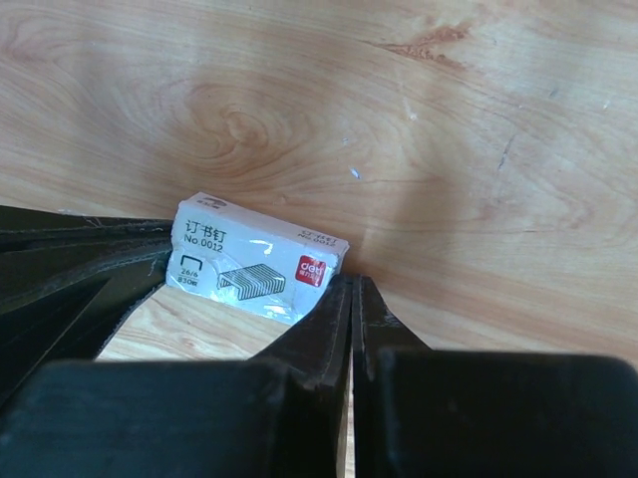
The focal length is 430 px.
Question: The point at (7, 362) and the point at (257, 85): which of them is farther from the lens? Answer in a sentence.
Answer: Comparing the point at (7, 362) with the point at (257, 85), the object at greater depth is the point at (257, 85).

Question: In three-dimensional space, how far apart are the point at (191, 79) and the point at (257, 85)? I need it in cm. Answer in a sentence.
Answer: Going straight from the point at (191, 79) to the point at (257, 85) covers 2.2 cm.

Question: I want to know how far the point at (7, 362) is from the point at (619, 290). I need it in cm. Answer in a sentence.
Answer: The distance from the point at (7, 362) to the point at (619, 290) is 17.5 cm.

